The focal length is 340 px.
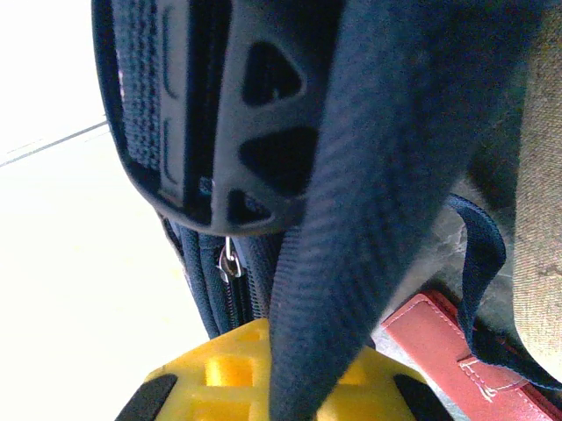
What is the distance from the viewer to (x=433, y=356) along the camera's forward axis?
0.721ft

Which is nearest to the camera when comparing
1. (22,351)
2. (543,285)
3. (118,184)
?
(543,285)

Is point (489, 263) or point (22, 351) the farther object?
point (22, 351)

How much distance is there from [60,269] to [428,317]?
2.157 ft

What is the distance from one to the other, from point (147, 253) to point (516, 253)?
67.7cm

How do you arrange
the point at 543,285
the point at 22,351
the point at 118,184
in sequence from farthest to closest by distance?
the point at 118,184, the point at 22,351, the point at 543,285

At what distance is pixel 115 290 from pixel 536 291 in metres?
0.688

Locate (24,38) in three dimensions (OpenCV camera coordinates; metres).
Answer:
(-0.335, -0.218, 0.438)

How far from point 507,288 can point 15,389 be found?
0.735m

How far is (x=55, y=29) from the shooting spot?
453mm

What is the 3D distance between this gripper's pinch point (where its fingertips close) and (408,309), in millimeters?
155

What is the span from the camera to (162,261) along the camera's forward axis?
691 mm

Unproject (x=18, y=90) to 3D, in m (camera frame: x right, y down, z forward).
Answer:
(-0.398, -0.175, 0.510)

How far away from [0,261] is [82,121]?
0.968 feet

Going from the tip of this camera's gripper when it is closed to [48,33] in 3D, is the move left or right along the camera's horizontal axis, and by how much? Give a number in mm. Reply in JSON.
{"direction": "left", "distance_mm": 314}

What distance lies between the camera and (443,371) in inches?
8.58

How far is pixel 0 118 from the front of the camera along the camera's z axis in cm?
54.0

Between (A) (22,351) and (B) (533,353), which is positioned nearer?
(B) (533,353)

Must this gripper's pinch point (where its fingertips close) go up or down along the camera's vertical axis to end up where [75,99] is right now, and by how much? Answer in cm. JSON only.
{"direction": "up", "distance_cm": 22.6}

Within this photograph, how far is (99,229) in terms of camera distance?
66.9cm

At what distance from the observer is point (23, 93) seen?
1.704 feet

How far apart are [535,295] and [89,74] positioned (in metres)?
0.658

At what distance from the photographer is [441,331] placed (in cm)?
20.5

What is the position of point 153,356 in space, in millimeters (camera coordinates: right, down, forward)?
(-248, 281, 643)

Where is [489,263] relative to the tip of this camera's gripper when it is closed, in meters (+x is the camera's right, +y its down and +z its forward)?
(0.082, -0.013, 0.043)

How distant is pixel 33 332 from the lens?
0.593m

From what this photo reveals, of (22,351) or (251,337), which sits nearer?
(251,337)
